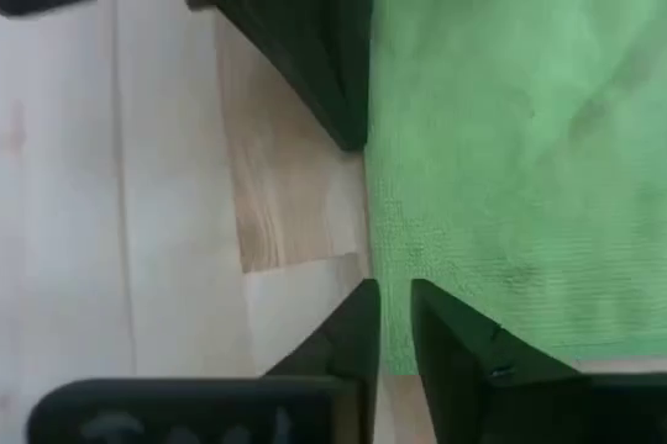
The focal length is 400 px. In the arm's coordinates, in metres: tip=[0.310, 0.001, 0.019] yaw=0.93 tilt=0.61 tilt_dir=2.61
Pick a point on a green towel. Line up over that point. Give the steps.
Green towel: at (558, 154)
Spot straight below the gripper: (391, 299)
Offset right in the picture ~ 0.064 m
Offset up in the picture ~ 0.054 m
Picture right, in the arm's axes = (cos(yaw), sin(yaw)) = (cos(0.93), sin(0.93)) = (0.598, 0.802)
Picture up, in the arm's axes = (-sin(yaw), cos(yaw)) = (-0.802, 0.598)
Move = offset right * picture right + offset up * picture up = 0.064 * (0.598, 0.802) + 0.054 * (-0.802, 0.598) = (-0.005, 0.084) m
Goal = tip + move = (0.310, 0.001) + (-0.005, 0.084) = (0.305, 0.085) m
Distance to move = sqrt((-0.005)**2 + 0.084**2) = 0.084 m
Already lined up (within 0.02 m)? 0.084 >= 0.02, so no
